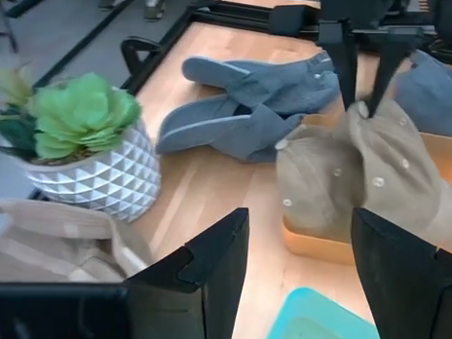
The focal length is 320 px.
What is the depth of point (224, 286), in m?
0.069
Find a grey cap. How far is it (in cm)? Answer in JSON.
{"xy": [242, 130], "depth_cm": 41.4}
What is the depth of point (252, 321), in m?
0.332
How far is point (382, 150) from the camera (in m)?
0.320
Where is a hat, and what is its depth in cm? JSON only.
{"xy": [347, 173], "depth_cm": 34.1}
